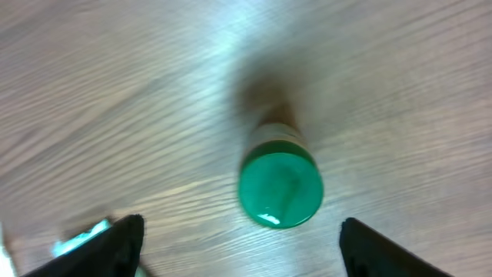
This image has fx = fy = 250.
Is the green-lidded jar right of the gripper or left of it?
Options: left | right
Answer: right
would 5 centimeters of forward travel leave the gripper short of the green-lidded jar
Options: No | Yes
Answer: Yes
